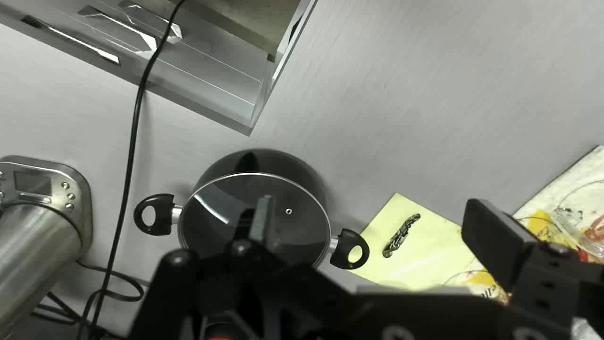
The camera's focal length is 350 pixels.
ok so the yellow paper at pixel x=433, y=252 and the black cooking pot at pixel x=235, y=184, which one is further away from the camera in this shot The yellow paper.
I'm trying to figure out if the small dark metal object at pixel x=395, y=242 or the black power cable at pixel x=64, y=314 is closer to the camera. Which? The small dark metal object.
